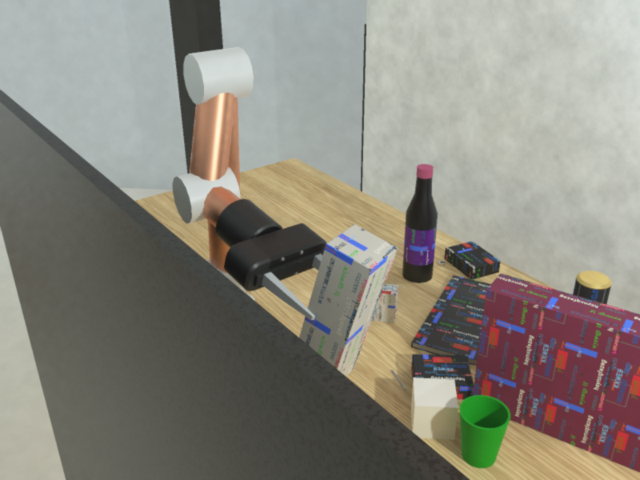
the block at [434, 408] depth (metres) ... 0.91
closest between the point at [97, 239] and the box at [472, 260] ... point at [97, 239]
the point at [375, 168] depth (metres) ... 2.05
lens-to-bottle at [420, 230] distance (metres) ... 1.25
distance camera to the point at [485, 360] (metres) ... 0.95
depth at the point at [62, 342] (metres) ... 1.27
